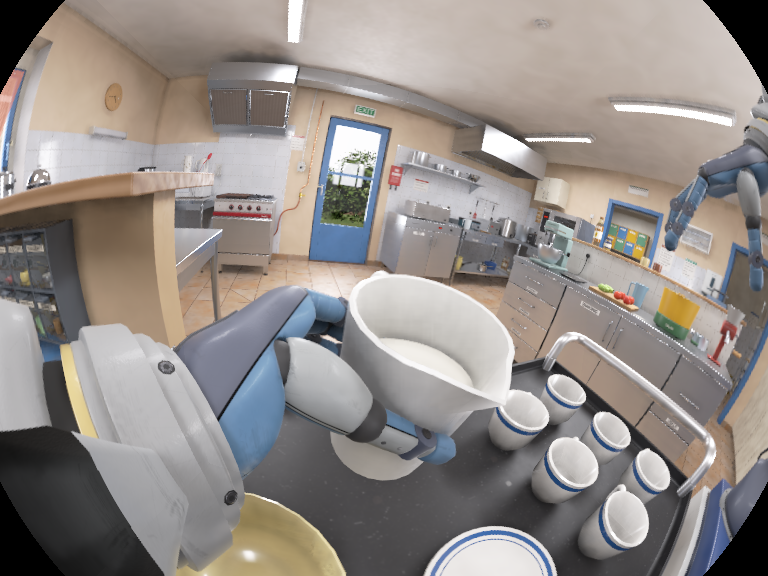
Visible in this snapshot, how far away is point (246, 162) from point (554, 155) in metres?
4.89

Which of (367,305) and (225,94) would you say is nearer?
(367,305)

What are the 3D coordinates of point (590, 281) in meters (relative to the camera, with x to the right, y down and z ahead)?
(1.743, -0.055, 1.703)

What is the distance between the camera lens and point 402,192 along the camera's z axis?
12.070 ft

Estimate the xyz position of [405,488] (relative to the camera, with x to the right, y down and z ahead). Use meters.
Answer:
(0.022, 0.205, 0.209)

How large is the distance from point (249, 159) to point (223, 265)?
143.2 centimetres

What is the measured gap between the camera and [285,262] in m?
3.41

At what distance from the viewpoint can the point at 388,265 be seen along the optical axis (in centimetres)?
362.1

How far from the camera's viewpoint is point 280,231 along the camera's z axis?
333.4 centimetres

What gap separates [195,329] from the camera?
1.59 m

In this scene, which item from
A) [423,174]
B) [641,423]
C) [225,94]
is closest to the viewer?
[641,423]

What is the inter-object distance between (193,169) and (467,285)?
442.2 centimetres

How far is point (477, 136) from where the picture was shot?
9.920 feet

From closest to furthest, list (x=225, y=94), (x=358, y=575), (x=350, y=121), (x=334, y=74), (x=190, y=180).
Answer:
1. (x=358, y=575)
2. (x=190, y=180)
3. (x=225, y=94)
4. (x=334, y=74)
5. (x=350, y=121)

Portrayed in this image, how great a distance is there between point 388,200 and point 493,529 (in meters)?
3.82

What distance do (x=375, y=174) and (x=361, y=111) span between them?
3.144ft

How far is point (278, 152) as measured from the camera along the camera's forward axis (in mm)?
2897

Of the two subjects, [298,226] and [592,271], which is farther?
[298,226]

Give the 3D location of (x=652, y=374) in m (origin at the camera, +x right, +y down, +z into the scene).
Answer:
(1.503, 0.484, 0.827)

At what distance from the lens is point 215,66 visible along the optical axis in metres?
1.61

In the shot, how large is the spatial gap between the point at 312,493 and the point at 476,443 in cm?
20.7

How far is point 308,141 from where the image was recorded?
297.2 centimetres

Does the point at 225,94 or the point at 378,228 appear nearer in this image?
the point at 225,94
